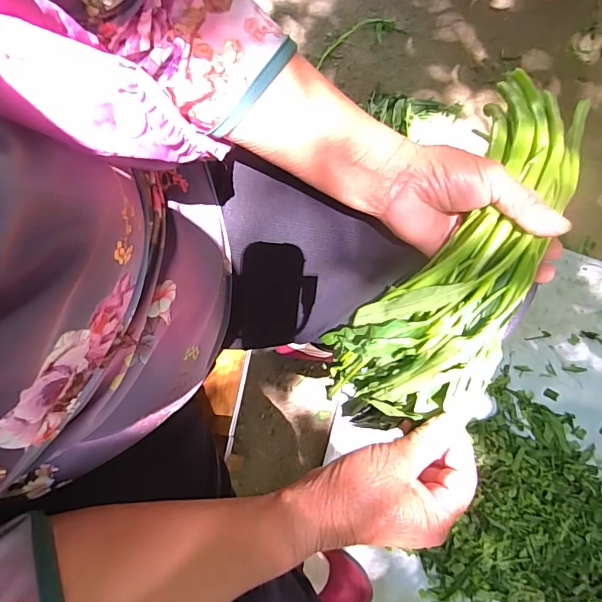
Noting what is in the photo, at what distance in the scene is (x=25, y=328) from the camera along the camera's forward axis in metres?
0.144

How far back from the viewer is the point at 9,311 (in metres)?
0.140

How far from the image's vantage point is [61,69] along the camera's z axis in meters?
0.135

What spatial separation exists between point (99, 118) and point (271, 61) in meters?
0.140

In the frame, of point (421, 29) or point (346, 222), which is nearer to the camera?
point (346, 222)

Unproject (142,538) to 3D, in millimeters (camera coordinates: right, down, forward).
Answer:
(-88, 131, 240)

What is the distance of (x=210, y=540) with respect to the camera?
9.53 inches

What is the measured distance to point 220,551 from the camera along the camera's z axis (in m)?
0.240

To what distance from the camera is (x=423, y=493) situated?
269mm

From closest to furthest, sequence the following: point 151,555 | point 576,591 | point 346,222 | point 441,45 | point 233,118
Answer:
point 151,555, point 233,118, point 346,222, point 576,591, point 441,45

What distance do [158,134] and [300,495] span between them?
21.6 centimetres

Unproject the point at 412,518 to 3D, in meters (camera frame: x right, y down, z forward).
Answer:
(0.067, 0.130, 0.256)

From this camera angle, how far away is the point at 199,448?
375 mm

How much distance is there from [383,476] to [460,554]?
503 mm

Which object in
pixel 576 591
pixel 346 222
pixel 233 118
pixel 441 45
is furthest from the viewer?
pixel 441 45

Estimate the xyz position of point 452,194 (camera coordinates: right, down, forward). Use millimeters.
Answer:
(97, -69, 263)

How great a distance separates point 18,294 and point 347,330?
0.801 feet

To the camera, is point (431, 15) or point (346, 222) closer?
point (346, 222)

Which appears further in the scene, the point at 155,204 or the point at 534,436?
the point at 534,436

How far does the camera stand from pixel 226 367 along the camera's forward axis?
1.429ft

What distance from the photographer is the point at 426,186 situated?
0.866 ft

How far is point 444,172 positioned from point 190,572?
273 millimetres

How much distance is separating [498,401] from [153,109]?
0.700m
